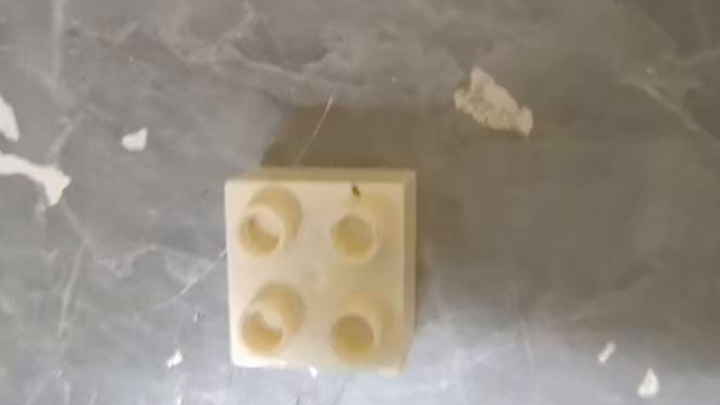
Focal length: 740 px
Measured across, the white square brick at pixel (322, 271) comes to 3 cm.
